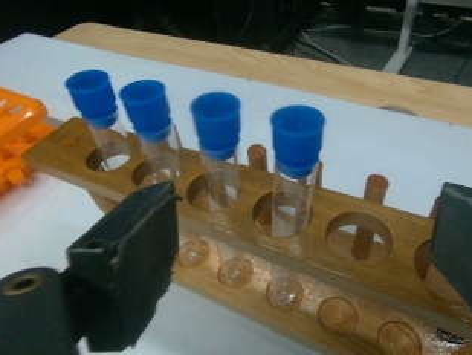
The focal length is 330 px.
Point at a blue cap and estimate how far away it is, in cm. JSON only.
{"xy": [297, 120], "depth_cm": 10.2}
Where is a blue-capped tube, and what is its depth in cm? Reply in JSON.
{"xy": [89, 86], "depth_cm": 13.0}
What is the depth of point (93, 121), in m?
0.135
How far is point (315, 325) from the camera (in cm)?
16.5
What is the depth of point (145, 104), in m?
0.114
